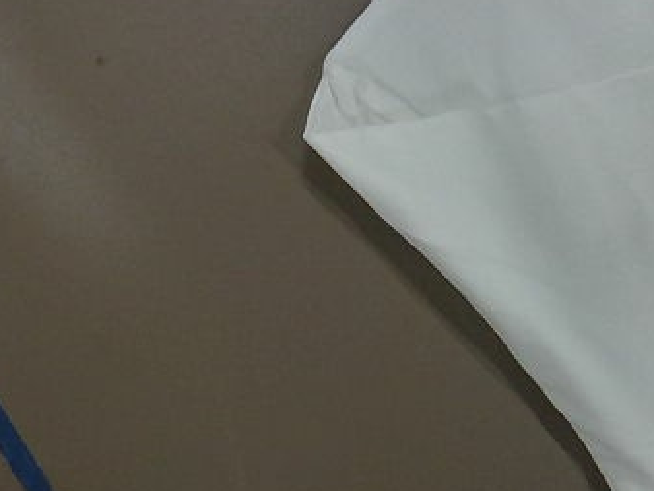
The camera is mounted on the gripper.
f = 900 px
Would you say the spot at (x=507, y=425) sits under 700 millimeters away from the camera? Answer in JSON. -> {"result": true}
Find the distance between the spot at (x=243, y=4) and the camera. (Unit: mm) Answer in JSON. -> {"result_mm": 421}
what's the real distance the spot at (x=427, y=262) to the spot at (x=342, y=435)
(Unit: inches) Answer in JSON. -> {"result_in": 3.3}
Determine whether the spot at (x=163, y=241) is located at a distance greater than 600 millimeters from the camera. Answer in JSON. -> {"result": false}
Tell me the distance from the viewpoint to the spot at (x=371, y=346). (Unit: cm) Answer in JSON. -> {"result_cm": 38.1}
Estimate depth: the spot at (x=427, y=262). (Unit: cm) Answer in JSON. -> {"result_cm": 39.3}
